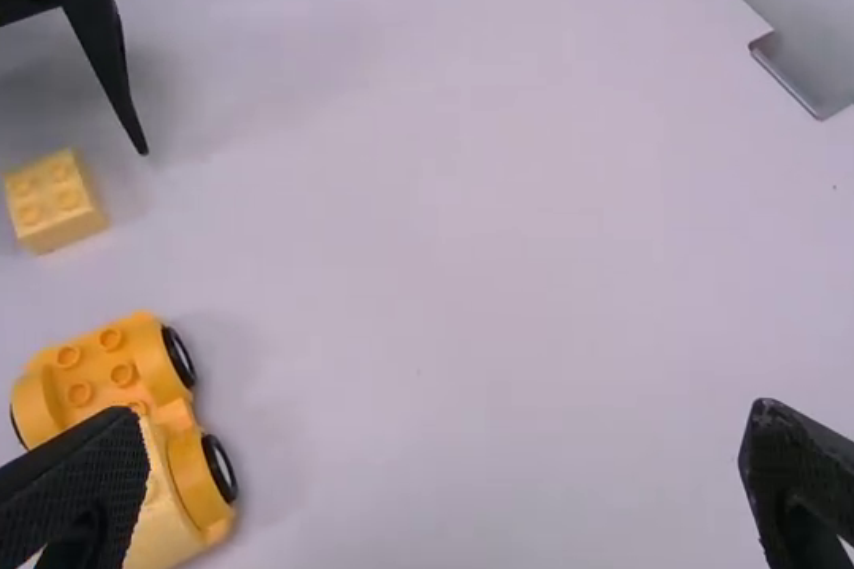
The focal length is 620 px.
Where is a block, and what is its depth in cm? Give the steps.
Pixel: (53, 203)
Endpoints: (35, 163), (67, 242)
Apparent span = sqrt((67 - 35)^2 + (242 - 163)^2) = 85 px
Physical span ≈ 4.0 cm
Depth = focal length * physical span / apparent span = 620 * 4.0 / 85 = 29.2 cm
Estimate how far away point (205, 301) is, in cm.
27.8
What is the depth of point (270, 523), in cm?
24.0
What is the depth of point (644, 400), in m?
0.28
